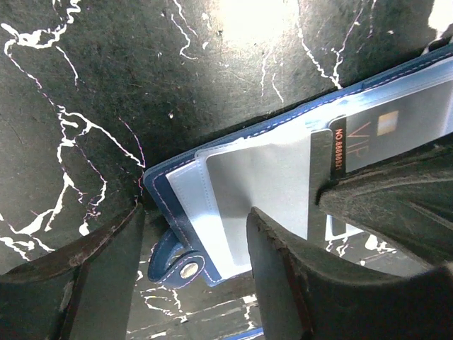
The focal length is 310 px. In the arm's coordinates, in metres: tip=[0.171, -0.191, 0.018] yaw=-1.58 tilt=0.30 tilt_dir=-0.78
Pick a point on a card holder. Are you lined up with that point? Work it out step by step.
Card holder: at (444, 71)
Spot straight below the gripper: (192, 209)
Offset right in the picture: about 0.111 m
Offset up in the picture: about 0.061 m
Picture right, in the arm's axes = (cos(yaw), sin(yaw)) = (cos(-1.58), sin(-1.58)) = (-0.009, -1.000)
Picture up, in the arm's axes = (-sin(yaw), cos(yaw)) = (1.000, -0.009)
Move = offset right * picture right + offset up * picture up = 0.111 * (-0.009, -1.000) + 0.061 * (1.000, -0.009) = (0.060, -0.112) m
New position = tip + move = (0.171, -0.191) + (0.060, -0.112) = (0.231, -0.303) m
Distance to move = sqrt(0.060^2 + (-0.112)^2) = 0.127 m
Lined up (within 0.02 m)? 0.127 >= 0.02, so no
